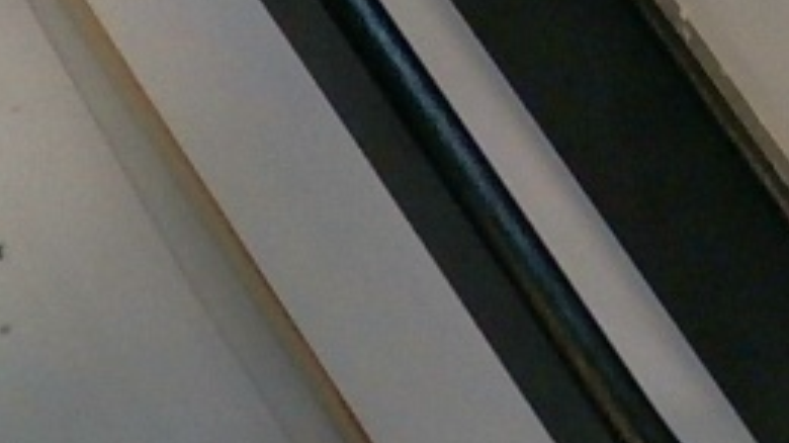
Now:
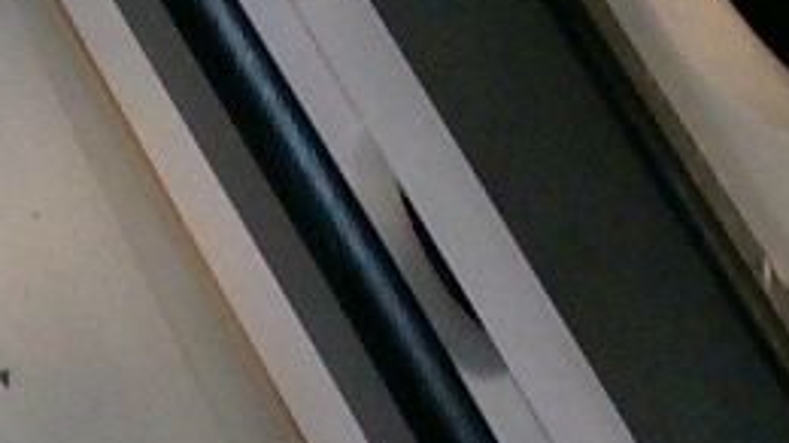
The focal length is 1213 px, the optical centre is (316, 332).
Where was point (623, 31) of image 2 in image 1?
out of view
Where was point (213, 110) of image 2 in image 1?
out of view
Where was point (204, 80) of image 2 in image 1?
out of view
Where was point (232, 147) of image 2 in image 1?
out of view
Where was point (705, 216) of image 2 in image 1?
out of view
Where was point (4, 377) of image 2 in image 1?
out of view
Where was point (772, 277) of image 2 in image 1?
out of view
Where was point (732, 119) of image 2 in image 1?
out of view
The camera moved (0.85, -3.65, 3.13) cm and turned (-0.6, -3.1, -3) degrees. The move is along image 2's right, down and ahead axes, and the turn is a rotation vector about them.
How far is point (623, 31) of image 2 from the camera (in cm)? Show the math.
Match in image 1: out of view, so can't triangulate
Depth by eye ≈ 11.2 cm
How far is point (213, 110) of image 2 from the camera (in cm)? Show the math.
Match in image 1: out of view, so can't triangulate
Depth by eye ≈ 11.4 cm
